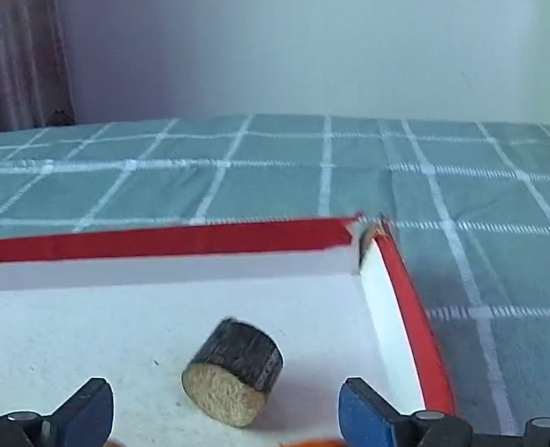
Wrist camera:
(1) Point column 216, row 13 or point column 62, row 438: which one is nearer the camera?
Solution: point column 62, row 438
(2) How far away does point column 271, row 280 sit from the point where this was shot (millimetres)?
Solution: 301
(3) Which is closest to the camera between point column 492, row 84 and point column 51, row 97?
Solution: point column 492, row 84
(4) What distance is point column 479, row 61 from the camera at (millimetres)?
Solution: 962
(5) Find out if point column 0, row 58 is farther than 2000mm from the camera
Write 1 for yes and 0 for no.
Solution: 0
